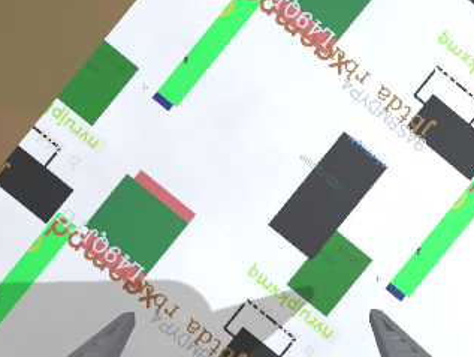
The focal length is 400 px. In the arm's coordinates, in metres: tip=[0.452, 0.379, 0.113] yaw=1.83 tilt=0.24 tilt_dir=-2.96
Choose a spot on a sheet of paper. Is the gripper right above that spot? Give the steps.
Sheet of paper: at (298, 173)
Going straight down, the gripper lands at: (255, 290)
Error right in the image: about 0.018 m
Error up in the image: about 0.049 m
Image right, in the arm's axes = (cos(yaw), sin(yaw)) = (cos(1.83), sin(1.83)) = (-0.256, 0.967)
Image up, in the arm's axes = (-sin(yaw), cos(yaw)) = (-0.967, -0.256)
Move = error right * image right + error up * image up = 0.018 * (-0.256, 0.967) + 0.049 * (-0.967, -0.256) = (-0.052, 0.005) m
Goal = tip + move = (0.452, 0.379) + (-0.052, 0.005) = (0.400, 0.384) m
Distance to move = sqrt((-0.052)^2 + 0.005^2) = 0.052 m
Lined up (within 0.02 m)? 0.052 >= 0.02, so no
